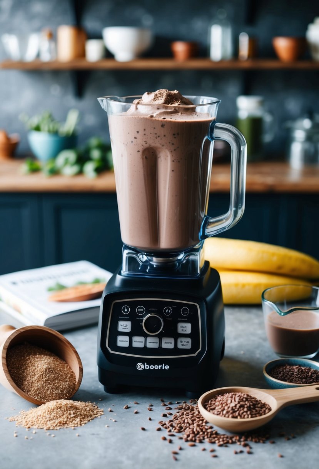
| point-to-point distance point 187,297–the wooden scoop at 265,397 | 15.4 cm |
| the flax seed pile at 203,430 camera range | 96.4 cm |
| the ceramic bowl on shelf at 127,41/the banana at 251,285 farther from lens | the ceramic bowl on shelf |
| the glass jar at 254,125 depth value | 244.9 cm |
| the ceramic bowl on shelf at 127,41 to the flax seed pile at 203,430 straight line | 161.8 cm |
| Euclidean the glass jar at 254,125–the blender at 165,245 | 145.6 cm |
